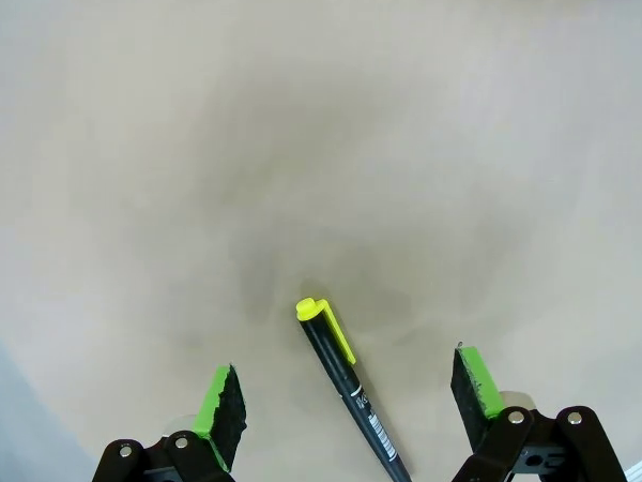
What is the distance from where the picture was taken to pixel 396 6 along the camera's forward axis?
4.97 inches

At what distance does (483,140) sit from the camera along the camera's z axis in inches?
5.45

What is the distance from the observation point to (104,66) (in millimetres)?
138

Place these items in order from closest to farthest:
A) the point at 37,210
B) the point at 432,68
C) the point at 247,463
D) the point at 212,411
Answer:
the point at 212,411, the point at 432,68, the point at 37,210, the point at 247,463

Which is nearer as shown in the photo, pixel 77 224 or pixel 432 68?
pixel 432 68

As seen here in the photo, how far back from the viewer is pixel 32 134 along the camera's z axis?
0.148m

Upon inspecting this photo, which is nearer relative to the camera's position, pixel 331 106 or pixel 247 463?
pixel 331 106

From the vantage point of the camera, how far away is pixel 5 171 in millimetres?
155

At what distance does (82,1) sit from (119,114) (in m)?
0.062

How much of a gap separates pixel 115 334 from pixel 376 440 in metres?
0.142

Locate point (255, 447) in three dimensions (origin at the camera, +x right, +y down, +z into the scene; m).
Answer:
(-0.036, 0.113, 0.191)

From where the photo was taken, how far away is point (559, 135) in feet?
0.442

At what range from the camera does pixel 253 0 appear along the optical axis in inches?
5.06

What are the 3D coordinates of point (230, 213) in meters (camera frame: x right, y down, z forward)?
(-0.036, -0.011, 0.154)

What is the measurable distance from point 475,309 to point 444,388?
4.4 cm

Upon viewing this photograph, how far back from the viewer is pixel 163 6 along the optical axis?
0.427 feet

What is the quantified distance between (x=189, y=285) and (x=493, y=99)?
149mm

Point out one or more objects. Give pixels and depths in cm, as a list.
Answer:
- tan table (303, 147): 14.4 cm
